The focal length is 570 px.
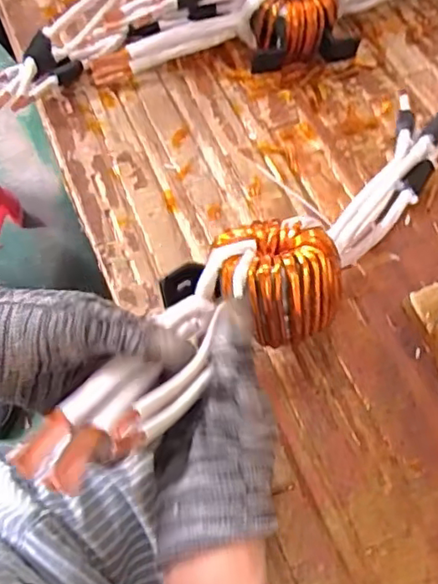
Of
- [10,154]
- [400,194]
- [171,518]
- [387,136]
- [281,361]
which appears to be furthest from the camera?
[10,154]

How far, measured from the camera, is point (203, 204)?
47.4 centimetres

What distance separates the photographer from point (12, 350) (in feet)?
0.977

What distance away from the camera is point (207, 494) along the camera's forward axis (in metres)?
0.259

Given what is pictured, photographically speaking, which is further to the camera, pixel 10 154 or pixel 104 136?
pixel 10 154

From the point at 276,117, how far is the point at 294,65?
2.38 inches

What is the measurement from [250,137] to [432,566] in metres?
0.365

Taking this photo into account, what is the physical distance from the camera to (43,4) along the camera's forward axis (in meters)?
0.633

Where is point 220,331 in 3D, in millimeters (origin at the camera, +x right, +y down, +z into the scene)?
(1, 19, 278)

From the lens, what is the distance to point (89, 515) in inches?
16.87

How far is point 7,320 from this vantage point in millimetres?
298

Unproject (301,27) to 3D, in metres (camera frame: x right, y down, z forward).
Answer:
(0.073, -0.236, 0.525)

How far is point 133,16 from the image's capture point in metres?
0.525

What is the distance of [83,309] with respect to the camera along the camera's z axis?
0.300m

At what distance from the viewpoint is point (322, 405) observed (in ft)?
1.231

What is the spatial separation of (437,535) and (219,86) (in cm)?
41.9

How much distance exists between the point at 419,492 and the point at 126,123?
0.392 metres

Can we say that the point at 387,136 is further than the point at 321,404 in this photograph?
Yes

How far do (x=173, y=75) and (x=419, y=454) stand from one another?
16.17 inches

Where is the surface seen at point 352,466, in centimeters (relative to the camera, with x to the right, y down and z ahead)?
(8.4, 11.0, 35.3)

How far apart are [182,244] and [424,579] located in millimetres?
286

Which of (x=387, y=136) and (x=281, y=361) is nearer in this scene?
(x=281, y=361)

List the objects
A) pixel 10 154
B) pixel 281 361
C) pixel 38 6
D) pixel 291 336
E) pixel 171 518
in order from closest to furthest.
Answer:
pixel 171 518 < pixel 291 336 < pixel 281 361 < pixel 38 6 < pixel 10 154
